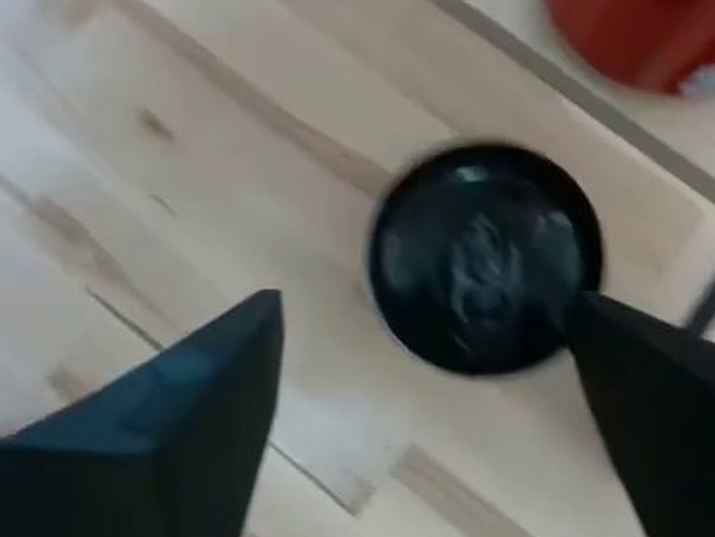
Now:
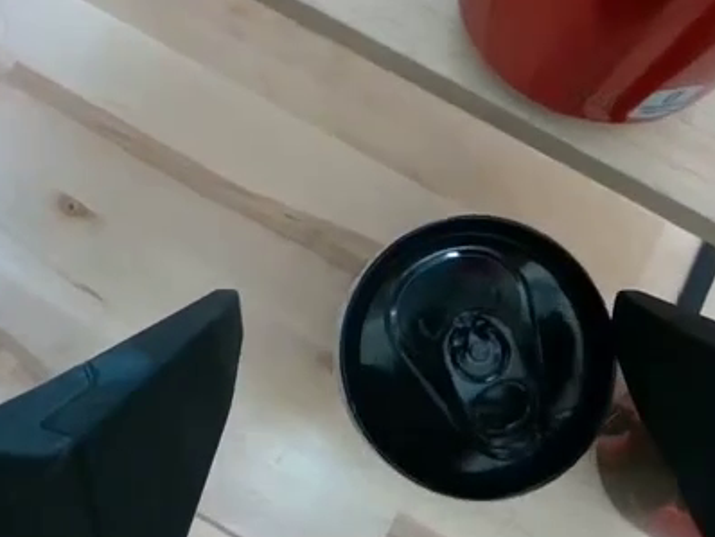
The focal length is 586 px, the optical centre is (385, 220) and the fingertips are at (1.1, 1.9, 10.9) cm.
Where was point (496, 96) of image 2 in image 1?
[560, 58]
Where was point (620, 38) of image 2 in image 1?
[676, 15]
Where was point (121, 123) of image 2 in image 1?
[204, 51]
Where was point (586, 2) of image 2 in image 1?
out of view
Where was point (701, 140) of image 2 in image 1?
out of view
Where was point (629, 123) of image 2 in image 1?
[679, 97]
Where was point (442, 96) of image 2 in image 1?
[509, 53]
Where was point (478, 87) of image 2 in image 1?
[545, 48]
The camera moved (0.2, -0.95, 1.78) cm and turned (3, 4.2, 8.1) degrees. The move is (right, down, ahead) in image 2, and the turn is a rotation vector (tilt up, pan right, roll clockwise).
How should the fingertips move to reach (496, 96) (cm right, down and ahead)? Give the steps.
Same point in image 1: (560, 58)
Lens distortion: small
Corrected for the turn = (560, 58) rotated by (-3, -4.2, -8.1) degrees = (491, 74)
Parallax in y = 74 - 96 = -22 px
Pixels from centre = 74 - 220 = -146 px
Depth = (focal length · move down - pixels from centre · move ahead) / parallax = (586 · (-0.95) - (-146) · 1.78) / (-22) = (-556.7 - (-259.88)) / (-22) = -296.82 / (-22) = 13.5 cm
Right of the camera = (x - centre x) · depth / focal length = (496 - 385) · 13.5 / 586 = 2.6 cm
Down from the camera = (y - centre y) · depth / focal length = (96 - 220) · 13.5 / 586 = -2.9 cm
Offset = (right, down, depth) - fingertips = (2.6, -2.9, 13.5) - (1.1, 1.9, 10.9) = (1.5, -4.8, 2.6) cm
Would the fingertips close on that exact spot? no
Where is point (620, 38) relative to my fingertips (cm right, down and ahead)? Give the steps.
Same point in image 1: (676, 15)
Lens distortion: small
Corrected for the turn = (676, 15) rotated by (-3, -4.2, -8.1) degrees = (592, 21)
Parallax in x = 592 - 620 = -28 px
Pixels from centre = 592 - 385 = 207 px
Depth = (focal length · move right - pixels from centre · move ahead) / parallax = (586 · 0.2 - 207 · 1.78) / (-28) = (117.2 - 368.46) / (-28) = -251.26 / (-28) = 9.0 cm
Right of the camera = (x - centre x) · depth / focal length = (620 - 385) · 9.0 / 586 = 3.6 cm
Down from the camera = (y - centre y) · depth / focal length = (38 - 220) · 9.0 / 586 = -2.8 cm
Offset = (right, down, depth) - fingertips = (3.6, -2.8, 9.0) - (1.1, 1.9, 10.9) = (2.5, -4.7, -1.9) cm
Would the fingertips close on that exact spot? no
